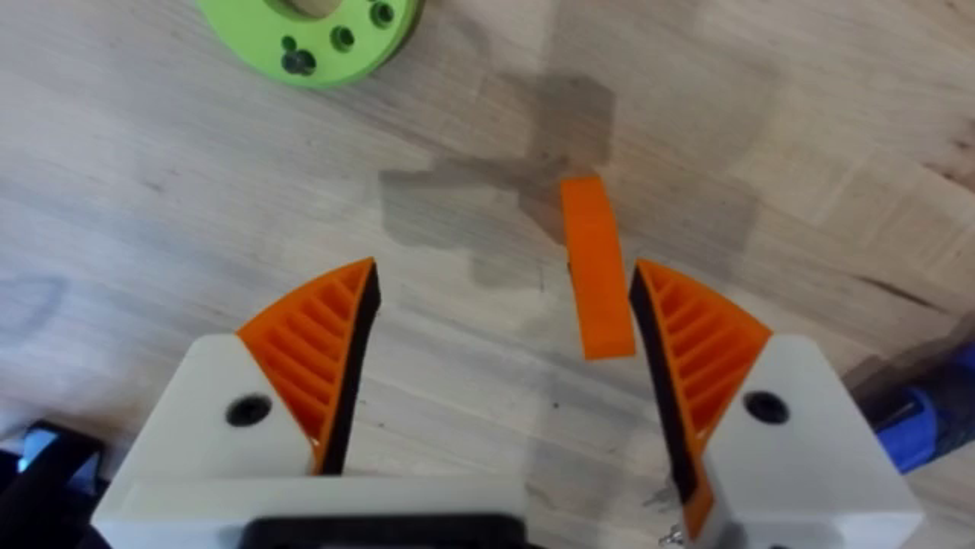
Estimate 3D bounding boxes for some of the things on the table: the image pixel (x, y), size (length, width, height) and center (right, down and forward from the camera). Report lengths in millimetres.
orange rectangular block: [594, 250]; [41, 20, 91]; [45, -10, 241] mm

